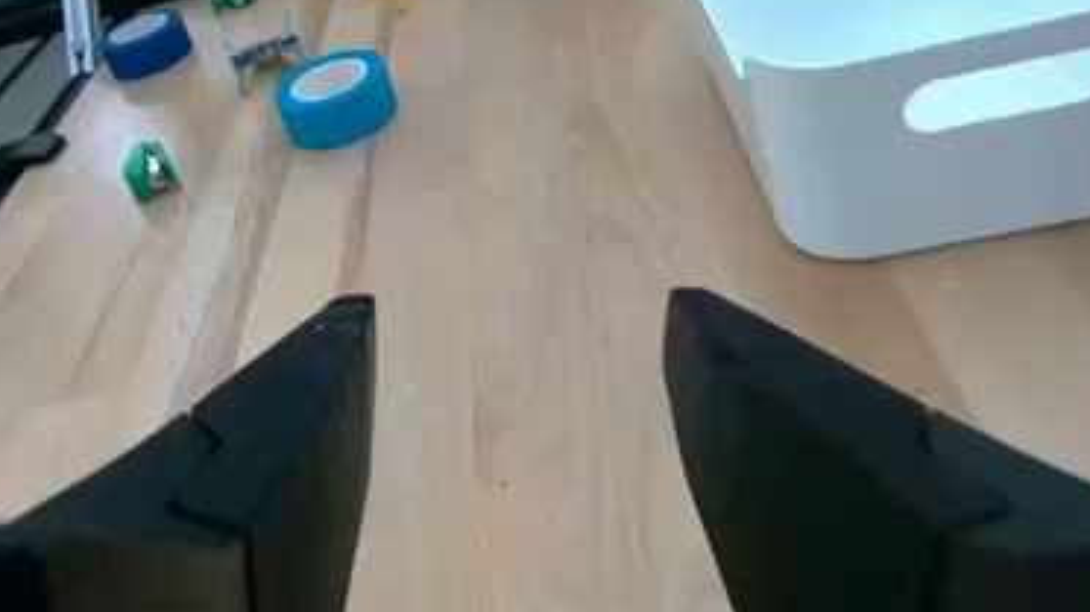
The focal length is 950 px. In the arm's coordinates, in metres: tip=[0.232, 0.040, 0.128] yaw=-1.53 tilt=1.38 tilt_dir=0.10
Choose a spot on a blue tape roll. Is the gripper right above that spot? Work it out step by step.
Blue tape roll: at (335, 98)
Going straight down, the gripper lands: below the picture
Offset right in the picture: about -0.083 m
Offset up in the picture: about 0.286 m
Picture right, in the arm's axes = (cos(yaw), sin(yaw)) = (cos(-1.53), sin(-1.53)) = (0.041, -0.999)
Picture up, in the arm's axes = (-sin(yaw), cos(yaw)) = (0.999, 0.041)
Move = offset right * picture right + offset up * picture up = -0.083 * (0.041, -0.999) + 0.286 * (0.999, 0.041) = (0.282, 0.095) m
Target = tip + move = (0.232, 0.040) + (0.282, 0.095) = (0.514, 0.135) m
Length of the move = sqrt(0.282^2 + 0.095^2) = 0.298 m
Lined up (within 0.02 m)? 0.298 >= 0.02, so no
